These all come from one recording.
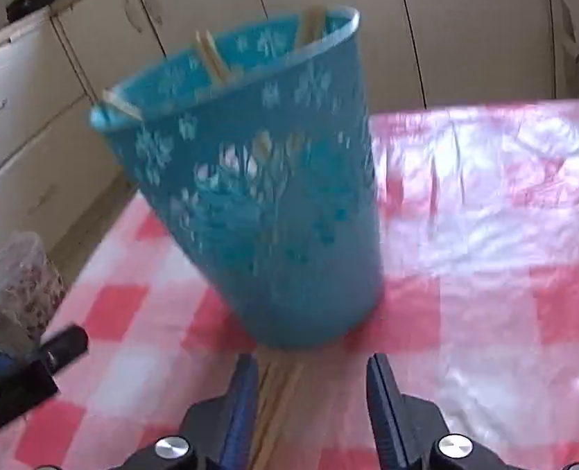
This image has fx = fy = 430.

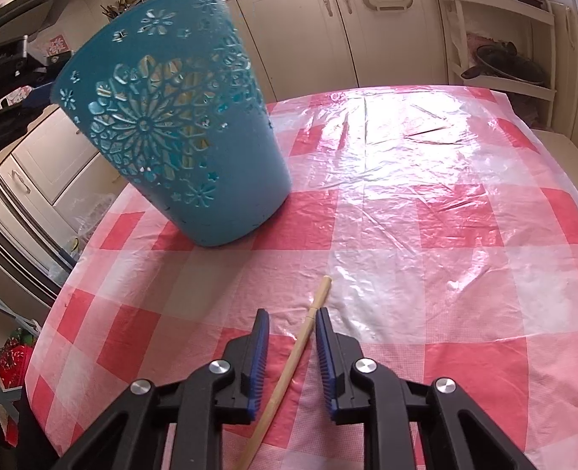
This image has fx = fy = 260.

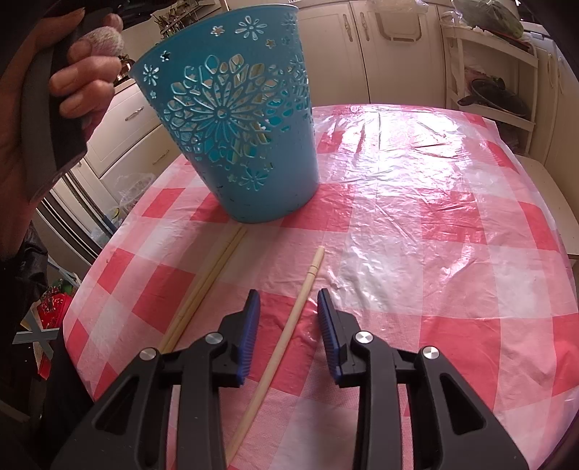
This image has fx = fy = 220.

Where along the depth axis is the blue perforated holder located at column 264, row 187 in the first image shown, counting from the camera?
Depth: 172 millimeters.
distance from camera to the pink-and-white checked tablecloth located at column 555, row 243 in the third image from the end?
Depth: 243 millimeters.
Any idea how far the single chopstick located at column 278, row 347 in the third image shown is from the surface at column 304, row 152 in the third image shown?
Somewhere around 137 millimeters.
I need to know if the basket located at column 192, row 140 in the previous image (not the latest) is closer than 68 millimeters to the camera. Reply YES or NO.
NO
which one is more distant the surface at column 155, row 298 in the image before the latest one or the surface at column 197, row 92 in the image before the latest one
I think the surface at column 155, row 298 in the image before the latest one.
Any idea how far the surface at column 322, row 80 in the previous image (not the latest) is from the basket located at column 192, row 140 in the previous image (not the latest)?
approx 1039 millimeters
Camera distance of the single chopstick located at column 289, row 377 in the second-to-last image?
113 millimeters from the camera.
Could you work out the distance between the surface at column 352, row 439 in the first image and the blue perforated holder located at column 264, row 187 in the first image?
roughly 129 millimeters
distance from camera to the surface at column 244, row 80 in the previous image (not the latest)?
Estimated at 123 millimeters.
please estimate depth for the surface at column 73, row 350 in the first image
214 millimeters.
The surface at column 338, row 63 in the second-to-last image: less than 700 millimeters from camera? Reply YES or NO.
NO
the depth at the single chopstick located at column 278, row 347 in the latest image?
Estimated at 120 millimeters.
